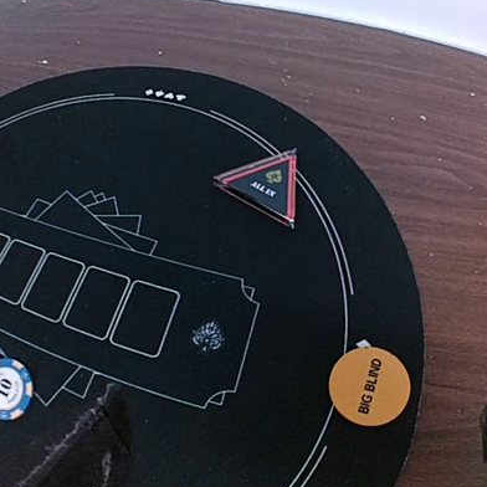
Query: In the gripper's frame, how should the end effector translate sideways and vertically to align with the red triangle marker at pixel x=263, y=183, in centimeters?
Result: 3.2 centimeters to the left, then 3.1 centimeters down.
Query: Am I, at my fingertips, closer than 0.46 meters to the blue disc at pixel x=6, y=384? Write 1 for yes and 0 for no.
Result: 1
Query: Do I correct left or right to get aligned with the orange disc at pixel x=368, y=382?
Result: Right.
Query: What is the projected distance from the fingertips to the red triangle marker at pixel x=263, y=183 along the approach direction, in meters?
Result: 0.223 meters.
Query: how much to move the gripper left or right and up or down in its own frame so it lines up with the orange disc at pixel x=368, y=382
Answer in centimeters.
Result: 3.5 centimeters to the right, then 10.5 centimeters down.
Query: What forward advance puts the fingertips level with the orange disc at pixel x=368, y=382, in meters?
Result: 0.101 meters.
